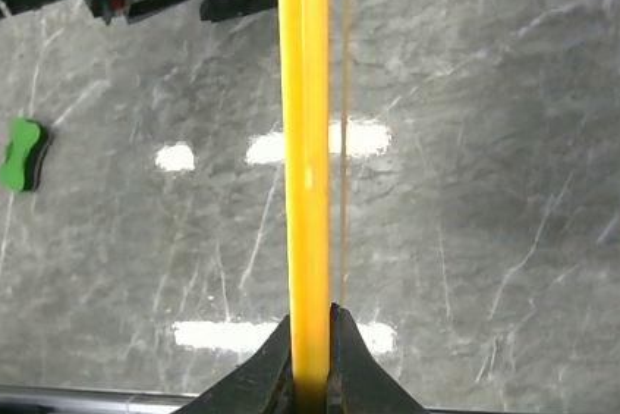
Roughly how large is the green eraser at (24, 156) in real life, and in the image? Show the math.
True size ≈ 7.2 cm
Edges: (15, 189), (34, 121)
Size in the image = √((34 - 15)² + (189 - 121)²) = 71 px
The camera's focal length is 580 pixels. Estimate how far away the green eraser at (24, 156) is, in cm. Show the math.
Depth = focal length · true size / size in the image = 580 · 7.2 / 71 = 58.8 cm
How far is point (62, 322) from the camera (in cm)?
60.3
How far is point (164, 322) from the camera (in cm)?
56.6
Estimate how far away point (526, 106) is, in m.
0.455
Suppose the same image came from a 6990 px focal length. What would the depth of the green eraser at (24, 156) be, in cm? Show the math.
Depth = focal length · true size / size in the image = 6990 · 7.2 / 71 = 708.8 cm
